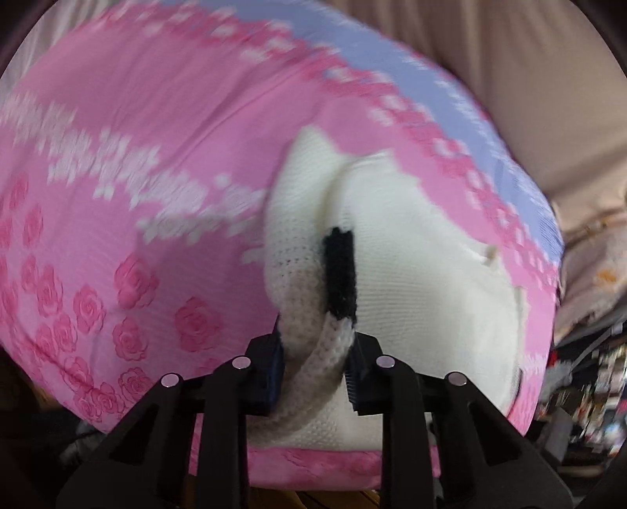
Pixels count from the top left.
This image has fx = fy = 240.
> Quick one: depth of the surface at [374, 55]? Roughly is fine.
302 mm.
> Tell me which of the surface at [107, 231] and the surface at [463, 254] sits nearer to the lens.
The surface at [107, 231].
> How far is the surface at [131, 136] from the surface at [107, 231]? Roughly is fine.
88 mm.
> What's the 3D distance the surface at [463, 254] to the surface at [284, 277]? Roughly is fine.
254 mm.
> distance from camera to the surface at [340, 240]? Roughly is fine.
118 mm.
